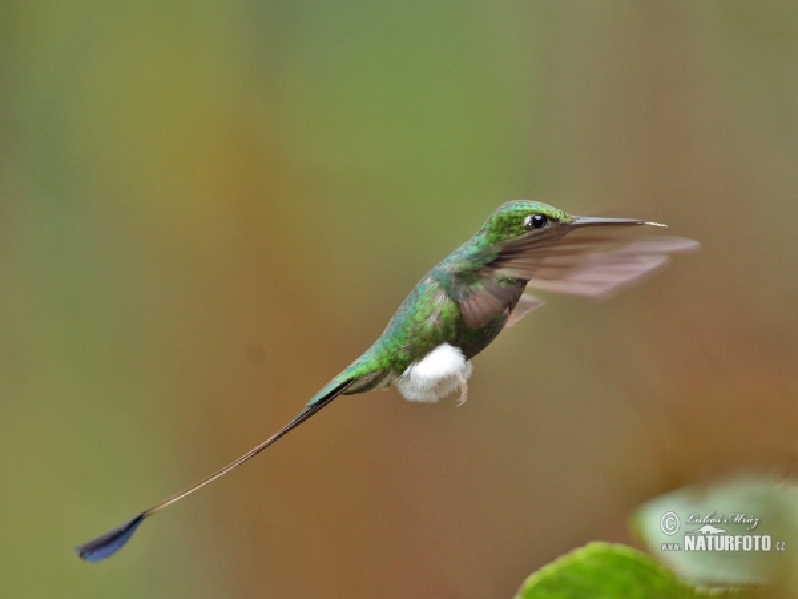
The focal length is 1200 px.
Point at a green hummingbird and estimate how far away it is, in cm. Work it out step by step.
Pixel: (470, 312)
Opposite edges: (81, 551), (645, 221)
Apparent size = √((645 - 81)² + (551 - 221)²) = 653 px
Physical size ≈ 12.5 cm
Depth = focal length · physical size / apparent size = 1200 · 12.5 / 653 = 23.0 cm
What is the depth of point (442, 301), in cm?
24.0
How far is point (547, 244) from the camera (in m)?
0.203
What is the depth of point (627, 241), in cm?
20.0
